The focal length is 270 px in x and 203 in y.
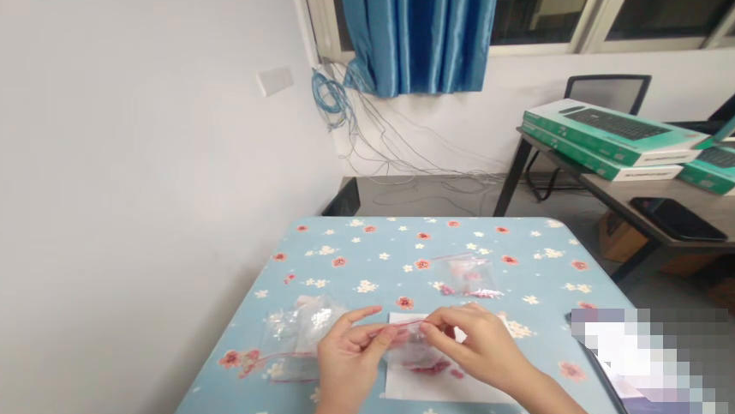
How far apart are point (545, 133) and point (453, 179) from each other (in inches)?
49.87

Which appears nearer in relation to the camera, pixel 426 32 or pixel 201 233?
pixel 201 233

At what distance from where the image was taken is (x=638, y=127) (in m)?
0.64

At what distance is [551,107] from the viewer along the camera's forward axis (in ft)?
2.93

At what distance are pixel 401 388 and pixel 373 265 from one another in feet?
0.77

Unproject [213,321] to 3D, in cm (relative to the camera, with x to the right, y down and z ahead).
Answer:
(-30.9, 30.9, 56.8)

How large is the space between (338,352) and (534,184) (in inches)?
82.34

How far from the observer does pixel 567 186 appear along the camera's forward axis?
1.54m

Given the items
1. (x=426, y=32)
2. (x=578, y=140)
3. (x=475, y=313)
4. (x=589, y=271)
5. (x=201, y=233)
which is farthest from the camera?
(x=426, y=32)

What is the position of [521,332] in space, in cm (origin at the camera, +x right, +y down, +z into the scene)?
(21.2, 23.0, 35.1)

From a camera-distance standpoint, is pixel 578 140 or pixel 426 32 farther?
pixel 426 32

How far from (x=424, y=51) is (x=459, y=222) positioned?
1426 mm

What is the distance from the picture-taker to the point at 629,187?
1.876 ft

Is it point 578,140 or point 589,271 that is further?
point 578,140

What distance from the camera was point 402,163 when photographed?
2.10m

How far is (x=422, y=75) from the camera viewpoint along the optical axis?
1550 millimetres

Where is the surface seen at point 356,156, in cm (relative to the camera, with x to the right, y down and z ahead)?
(-7.2, -48.1, 202.8)

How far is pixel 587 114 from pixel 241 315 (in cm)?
109.9

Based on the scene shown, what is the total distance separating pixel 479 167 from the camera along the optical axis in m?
2.10

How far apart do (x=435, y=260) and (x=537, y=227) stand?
0.805ft

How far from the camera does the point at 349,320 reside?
28.1cm

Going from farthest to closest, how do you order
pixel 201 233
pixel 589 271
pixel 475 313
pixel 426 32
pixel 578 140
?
1. pixel 426 32
2. pixel 578 140
3. pixel 201 233
4. pixel 589 271
5. pixel 475 313

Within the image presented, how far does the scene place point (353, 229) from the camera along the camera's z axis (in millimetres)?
595
